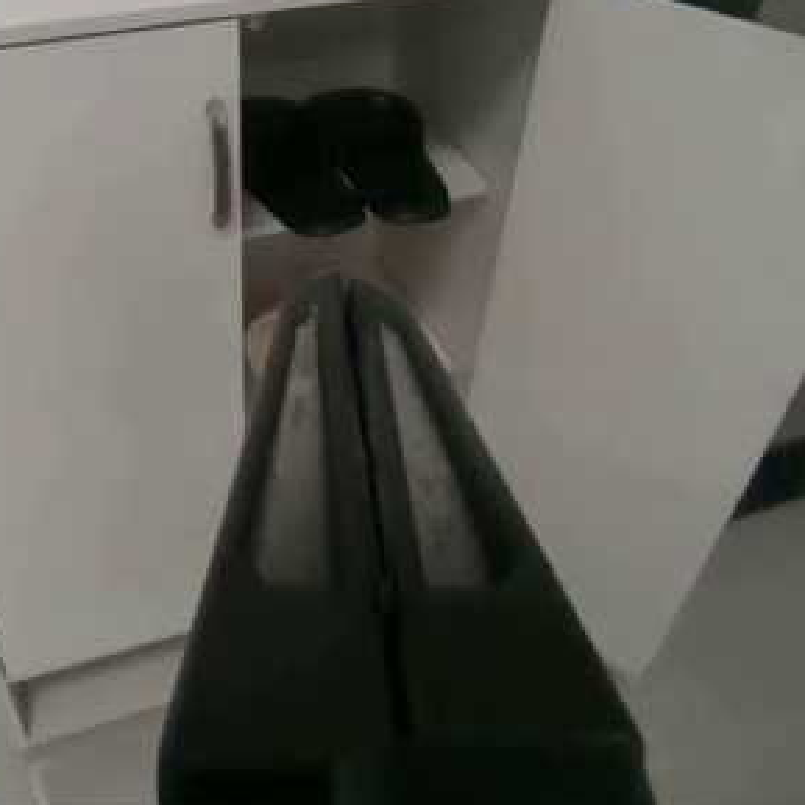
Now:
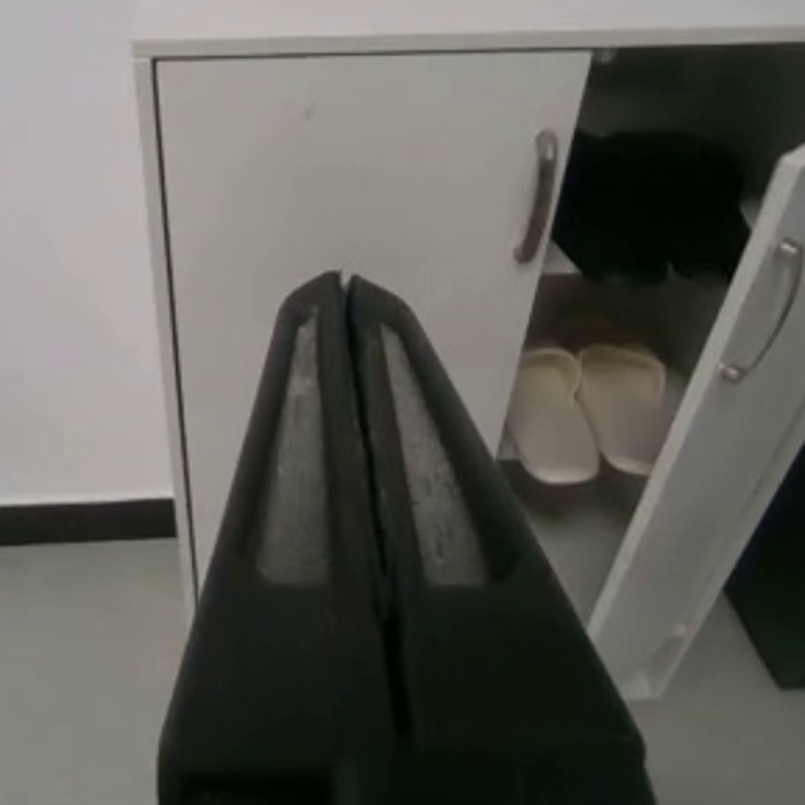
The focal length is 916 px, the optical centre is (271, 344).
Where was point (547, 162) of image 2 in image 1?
[221, 130]
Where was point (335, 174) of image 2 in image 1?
[17, 167]
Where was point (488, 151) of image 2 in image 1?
[164, 126]
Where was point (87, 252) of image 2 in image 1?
out of view
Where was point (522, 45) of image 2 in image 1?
[170, 22]
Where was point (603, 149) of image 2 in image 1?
[301, 113]
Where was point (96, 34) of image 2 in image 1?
out of view
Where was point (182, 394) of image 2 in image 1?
out of view
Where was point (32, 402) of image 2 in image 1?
out of view
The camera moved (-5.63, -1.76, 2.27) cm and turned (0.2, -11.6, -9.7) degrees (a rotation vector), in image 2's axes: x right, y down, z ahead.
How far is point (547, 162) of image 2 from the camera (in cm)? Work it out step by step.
Same point in image 1: (221, 130)
Lens distortion: small
With the camera's turn undone = (221, 130) rotated by (-0.2, 11.6, 9.7) degrees = (444, 141)
Parallax in x = 444 - 547 = -103 px
Pixels from centre = 444 - 271 = 173 px
Depth = (focal length * move right - pixels from centre * move ahead) / parallax = (916 * (-5.63) - 173 * 2.27) / (-103) = (-5157.08 - 392.71) / (-103) = -5549.79 / (-103) = 53.9 cm
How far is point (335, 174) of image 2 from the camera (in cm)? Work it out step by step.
Same point in image 1: (17, 167)
Lens distortion: small
With the camera's turn undone = (17, 167) rotated by (-0.2, 11.6, 9.7) degrees = (240, 152)
Parallax in x = 240 - 335 = -95 px
Pixels from centre = 240 - 271 = -31 px
Depth = (focal length * move right - pixels from centre * move ahead) / parallax = (916 * (-5.63) - (-31) * 2.27) / (-95) = (-5157.08 - (-70.37)) / (-95) = -5086.71 / (-95) = 53.5 cm
